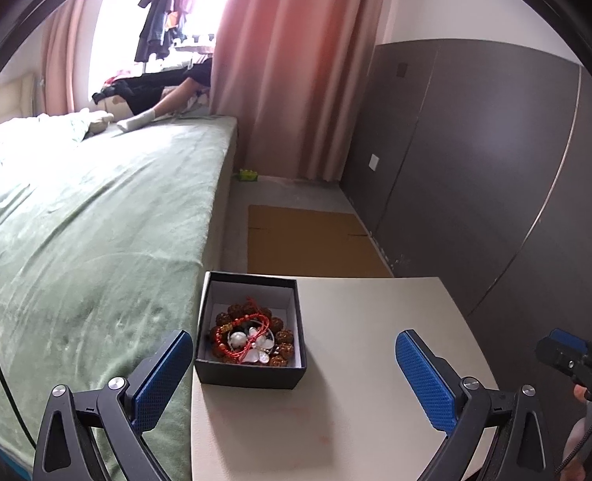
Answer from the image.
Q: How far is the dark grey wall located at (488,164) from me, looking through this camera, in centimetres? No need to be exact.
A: About 59 centimetres from the camera.
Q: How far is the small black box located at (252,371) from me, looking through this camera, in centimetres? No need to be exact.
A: About 19 centimetres from the camera.
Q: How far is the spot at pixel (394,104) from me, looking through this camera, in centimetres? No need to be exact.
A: About 111 centimetres from the camera.
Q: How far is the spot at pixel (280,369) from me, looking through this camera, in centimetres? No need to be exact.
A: About 19 centimetres from the camera.
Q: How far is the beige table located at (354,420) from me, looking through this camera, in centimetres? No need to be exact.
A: About 20 centimetres from the camera.
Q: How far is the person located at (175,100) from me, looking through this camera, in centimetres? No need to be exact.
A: About 116 centimetres from the camera.
